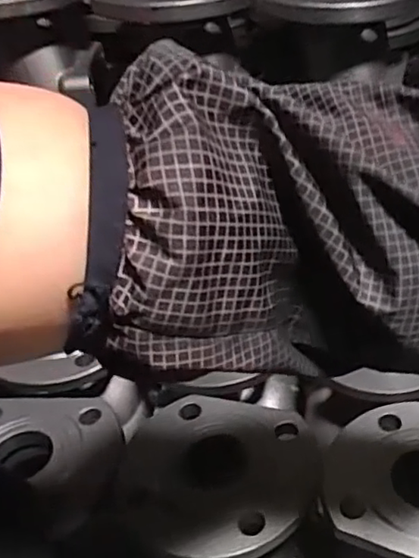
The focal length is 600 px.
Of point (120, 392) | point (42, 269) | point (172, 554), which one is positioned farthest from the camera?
point (120, 392)

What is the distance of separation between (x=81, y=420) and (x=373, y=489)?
25.7 cm

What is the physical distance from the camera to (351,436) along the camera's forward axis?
1.587 ft

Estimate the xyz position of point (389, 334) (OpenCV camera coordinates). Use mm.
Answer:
(63, 20, 201)

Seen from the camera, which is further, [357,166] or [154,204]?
[357,166]

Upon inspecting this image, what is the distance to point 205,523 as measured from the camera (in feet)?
1.454

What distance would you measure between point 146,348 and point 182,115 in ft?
0.211

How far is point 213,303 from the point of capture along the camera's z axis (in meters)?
0.174

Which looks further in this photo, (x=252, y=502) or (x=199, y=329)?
(x=252, y=502)

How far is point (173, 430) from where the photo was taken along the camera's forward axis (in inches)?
20.44

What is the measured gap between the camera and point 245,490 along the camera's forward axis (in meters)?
0.458

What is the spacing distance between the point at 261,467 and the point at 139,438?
111 mm

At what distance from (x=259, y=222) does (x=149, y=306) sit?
0.041 metres

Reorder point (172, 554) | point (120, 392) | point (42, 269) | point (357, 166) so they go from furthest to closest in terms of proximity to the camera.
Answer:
point (120, 392) → point (172, 554) → point (357, 166) → point (42, 269)

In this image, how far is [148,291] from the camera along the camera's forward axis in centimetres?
16.2

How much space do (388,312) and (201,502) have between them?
0.313 m

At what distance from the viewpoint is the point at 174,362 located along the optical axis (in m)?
0.178

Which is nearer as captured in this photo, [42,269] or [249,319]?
[42,269]

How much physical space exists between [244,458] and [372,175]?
13.85 inches

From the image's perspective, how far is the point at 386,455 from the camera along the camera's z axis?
460 mm

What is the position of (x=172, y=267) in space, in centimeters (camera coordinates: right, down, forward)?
(-0.8, -0.2, 16.0)

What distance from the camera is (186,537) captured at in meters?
0.437

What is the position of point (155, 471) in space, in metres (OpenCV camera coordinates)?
(-0.040, 0.154, 0.482)
